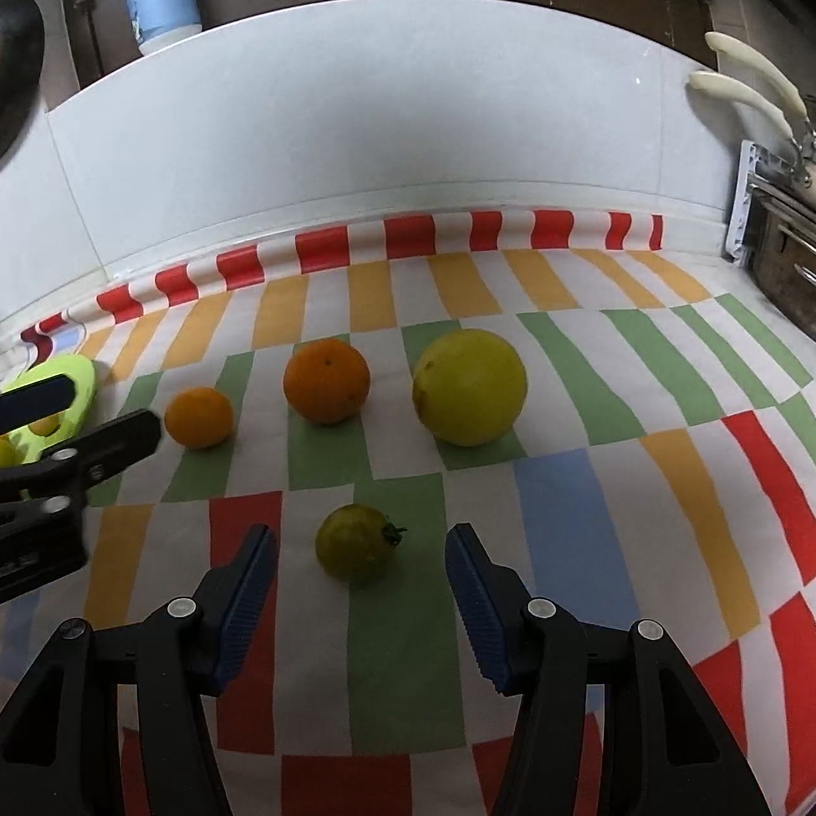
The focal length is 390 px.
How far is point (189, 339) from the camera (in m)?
0.28
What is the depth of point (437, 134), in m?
0.26
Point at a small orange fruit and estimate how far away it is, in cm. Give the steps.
Pixel: (324, 374)
Edges: (291, 357), (362, 404)
Size in the image = sqrt((362 - 291)^2 + (404 - 357)^2) = 85 px
Physical size: about 4.1 cm
Distance from the camera = focal length * physical size / size in the image = 390 * 4.1 / 85 = 18.8 cm
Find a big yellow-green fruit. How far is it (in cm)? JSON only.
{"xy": [469, 383], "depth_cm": 14.5}
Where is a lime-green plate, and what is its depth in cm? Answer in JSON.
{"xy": [80, 369], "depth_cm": 25.6}
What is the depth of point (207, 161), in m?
0.26
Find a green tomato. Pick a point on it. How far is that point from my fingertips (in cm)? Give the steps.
Where the fingertips would meet: at (363, 534), depth: about 12.9 cm
Green tomato: at (356, 541), depth: about 12.7 cm
Ahead = object depth - fingertip depth = 12.7 - 12.9 = -0.2 cm
Right of the fingertips: about -0.2 cm
Down from the fingertips: about 0.2 cm
Straight-line distance = sqrt(ahead^2 + right^2 + down^2) = sqrt((-0.2)^2 + (-0.2)^2 + 0.2^2) = 0.3 cm
